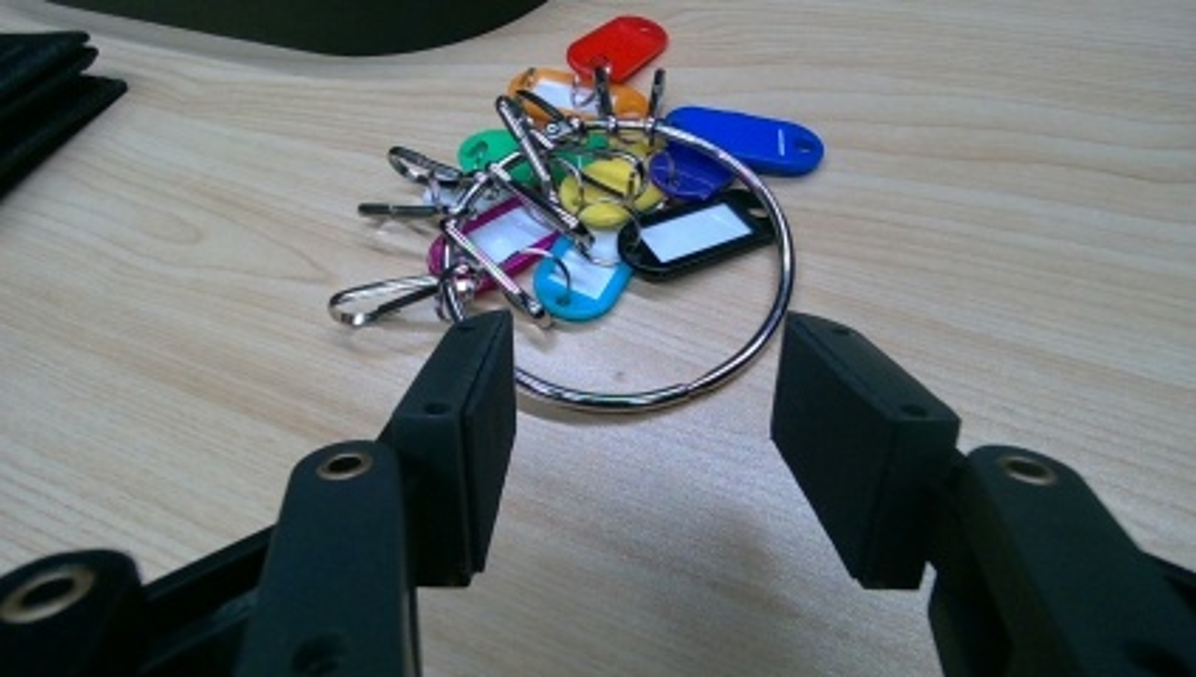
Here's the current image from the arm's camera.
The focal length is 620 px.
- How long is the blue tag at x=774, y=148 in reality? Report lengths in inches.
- 1.5 inches end to end.
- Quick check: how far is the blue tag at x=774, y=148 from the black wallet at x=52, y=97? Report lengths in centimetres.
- Looks like 24.7 centimetres.
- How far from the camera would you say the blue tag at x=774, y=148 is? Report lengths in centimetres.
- Roughly 17.6 centimetres.
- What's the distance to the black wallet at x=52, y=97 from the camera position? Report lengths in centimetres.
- Estimated at 21.4 centimetres.
